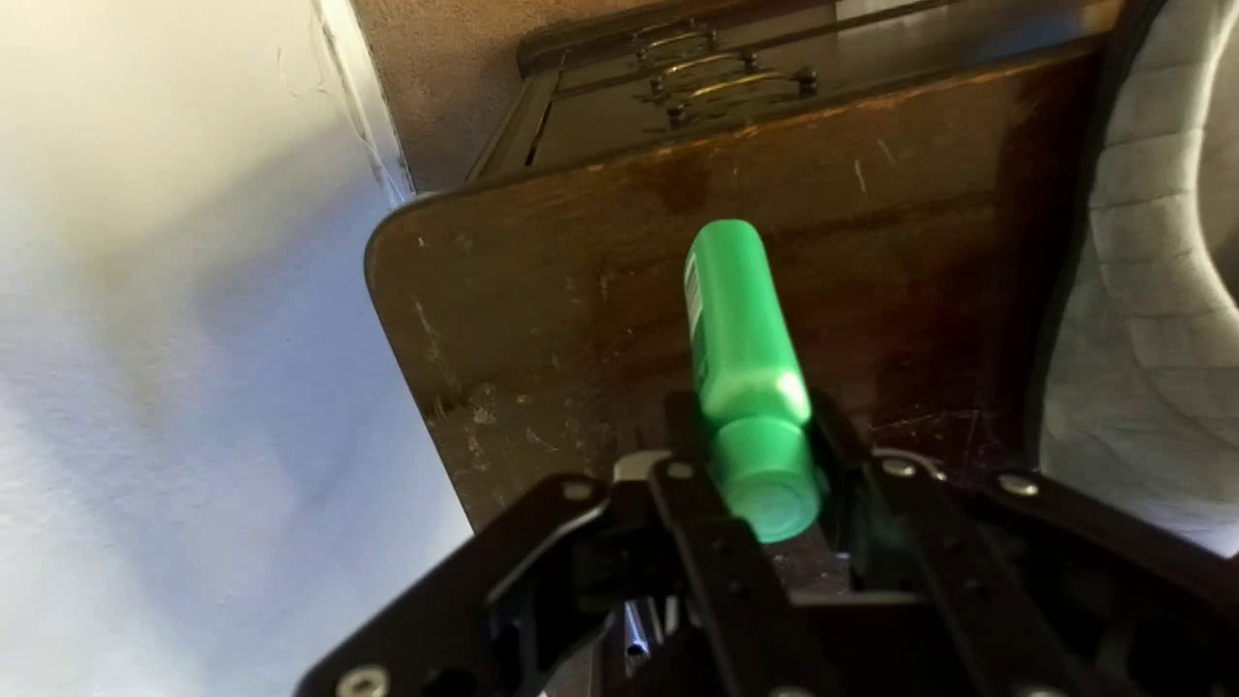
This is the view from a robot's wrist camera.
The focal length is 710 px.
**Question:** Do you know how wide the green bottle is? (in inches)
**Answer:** around 0.9 inches

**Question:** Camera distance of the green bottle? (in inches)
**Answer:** around 6.2 inches

